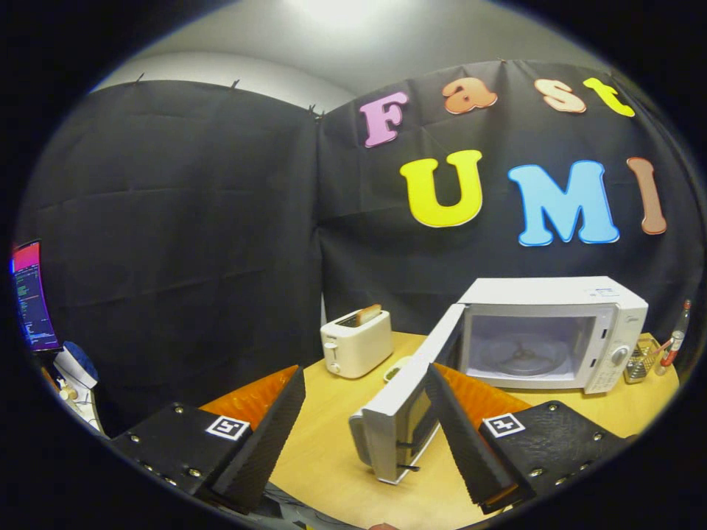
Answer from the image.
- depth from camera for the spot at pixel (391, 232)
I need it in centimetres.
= 91.9
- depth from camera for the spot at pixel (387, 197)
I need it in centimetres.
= 91.5
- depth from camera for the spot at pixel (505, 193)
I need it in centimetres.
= 64.2
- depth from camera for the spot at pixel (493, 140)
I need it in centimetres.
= 62.6
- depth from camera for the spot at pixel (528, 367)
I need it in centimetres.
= 38.4
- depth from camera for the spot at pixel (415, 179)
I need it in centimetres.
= 83.7
